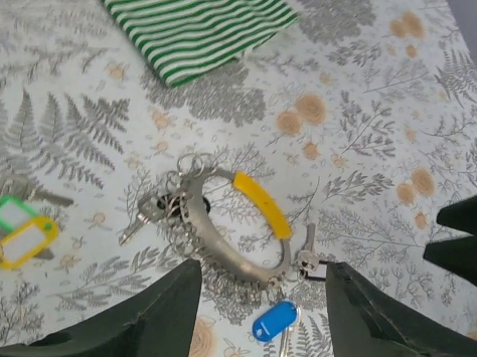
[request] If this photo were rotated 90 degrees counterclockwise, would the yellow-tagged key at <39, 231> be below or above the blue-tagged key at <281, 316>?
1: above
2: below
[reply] 2
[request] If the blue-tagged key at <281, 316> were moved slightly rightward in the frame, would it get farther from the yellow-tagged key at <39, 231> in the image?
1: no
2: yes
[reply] 2
